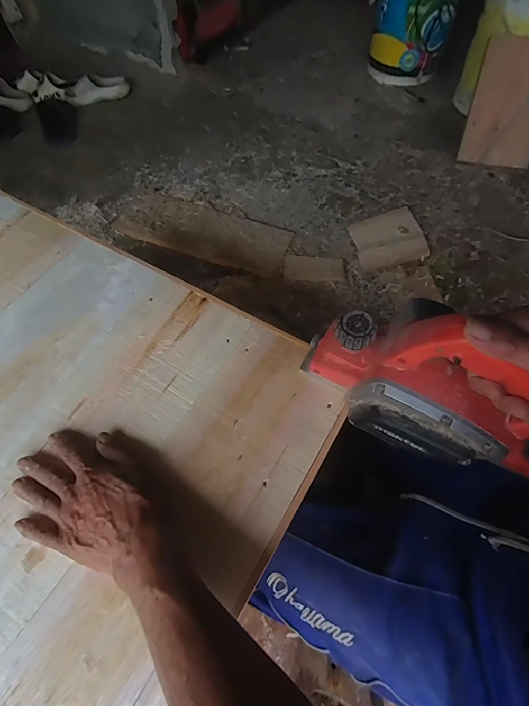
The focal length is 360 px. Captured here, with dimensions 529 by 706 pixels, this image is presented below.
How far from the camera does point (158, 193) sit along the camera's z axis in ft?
3.605

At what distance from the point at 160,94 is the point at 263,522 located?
1.589 meters

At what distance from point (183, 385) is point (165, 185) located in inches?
36.20

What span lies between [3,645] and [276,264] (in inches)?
33.08

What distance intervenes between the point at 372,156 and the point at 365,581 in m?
1.197

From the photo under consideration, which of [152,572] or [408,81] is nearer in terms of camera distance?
[152,572]

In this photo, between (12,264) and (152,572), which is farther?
(12,264)

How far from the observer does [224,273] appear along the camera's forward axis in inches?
37.98

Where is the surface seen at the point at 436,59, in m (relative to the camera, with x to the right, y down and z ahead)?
(0.596, -1.017, 1.256)

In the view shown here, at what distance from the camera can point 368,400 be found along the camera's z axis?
0.380 metres

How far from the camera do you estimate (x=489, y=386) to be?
1.017ft

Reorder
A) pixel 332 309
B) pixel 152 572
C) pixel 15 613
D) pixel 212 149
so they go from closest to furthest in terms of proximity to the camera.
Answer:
pixel 152 572 < pixel 15 613 < pixel 332 309 < pixel 212 149

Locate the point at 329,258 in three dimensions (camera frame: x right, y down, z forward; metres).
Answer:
(0.177, -0.260, 0.994)

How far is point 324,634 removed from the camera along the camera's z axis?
411 mm

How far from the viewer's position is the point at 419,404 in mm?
345

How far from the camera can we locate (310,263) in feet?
3.177

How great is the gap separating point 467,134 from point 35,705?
1.475 meters

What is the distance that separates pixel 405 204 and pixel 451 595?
3.270 feet

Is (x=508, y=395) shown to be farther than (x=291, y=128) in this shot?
No

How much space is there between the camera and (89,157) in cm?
123.0

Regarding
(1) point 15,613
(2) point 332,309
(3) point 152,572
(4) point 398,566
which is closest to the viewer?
(3) point 152,572

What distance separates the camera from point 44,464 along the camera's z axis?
396 mm

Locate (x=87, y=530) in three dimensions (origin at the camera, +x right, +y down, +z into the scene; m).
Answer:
(-0.166, 0.166, 0.341)
